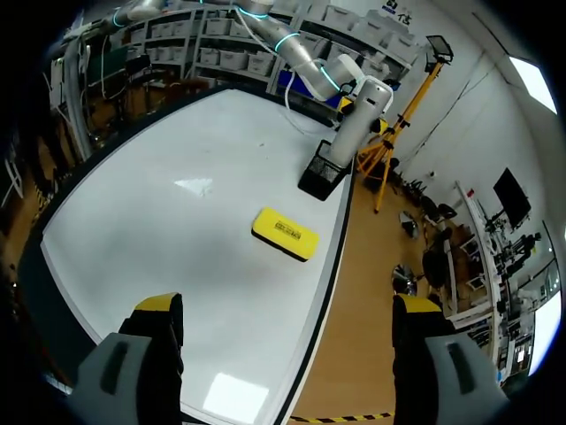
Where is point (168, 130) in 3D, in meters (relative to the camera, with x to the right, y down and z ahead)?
(-0.327, -0.236, 0.396)

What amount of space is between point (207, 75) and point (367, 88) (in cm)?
255.8

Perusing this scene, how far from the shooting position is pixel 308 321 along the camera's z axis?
0.842 ft

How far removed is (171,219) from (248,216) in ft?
0.466

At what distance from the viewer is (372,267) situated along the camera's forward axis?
1.349m

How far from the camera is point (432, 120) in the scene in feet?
5.223

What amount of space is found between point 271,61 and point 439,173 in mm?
2688

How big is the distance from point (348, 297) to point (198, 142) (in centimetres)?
122.4

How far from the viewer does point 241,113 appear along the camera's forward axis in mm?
539

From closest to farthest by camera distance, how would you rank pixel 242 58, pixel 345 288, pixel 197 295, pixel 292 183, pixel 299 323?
1. pixel 197 295
2. pixel 299 323
3. pixel 292 183
4. pixel 345 288
5. pixel 242 58

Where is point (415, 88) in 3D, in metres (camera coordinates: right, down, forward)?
(1.484, -1.494, 1.392)

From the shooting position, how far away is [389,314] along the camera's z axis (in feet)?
3.765

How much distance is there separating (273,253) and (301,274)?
5.8 cm

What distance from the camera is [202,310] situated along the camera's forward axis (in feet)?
0.717

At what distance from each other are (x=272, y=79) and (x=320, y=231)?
191.5cm

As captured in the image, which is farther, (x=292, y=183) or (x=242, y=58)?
(x=242, y=58)

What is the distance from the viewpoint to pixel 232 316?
22.9 centimetres

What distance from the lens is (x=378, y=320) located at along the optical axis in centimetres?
109.5

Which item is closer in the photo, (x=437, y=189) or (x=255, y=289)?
(x=255, y=289)

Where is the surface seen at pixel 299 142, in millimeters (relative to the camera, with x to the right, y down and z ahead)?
(35, -219, 527)

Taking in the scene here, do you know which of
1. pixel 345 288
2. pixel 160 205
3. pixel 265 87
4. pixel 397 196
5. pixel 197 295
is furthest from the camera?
pixel 397 196

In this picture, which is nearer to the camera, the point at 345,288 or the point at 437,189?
the point at 345,288

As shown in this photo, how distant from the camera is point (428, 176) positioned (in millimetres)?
2160
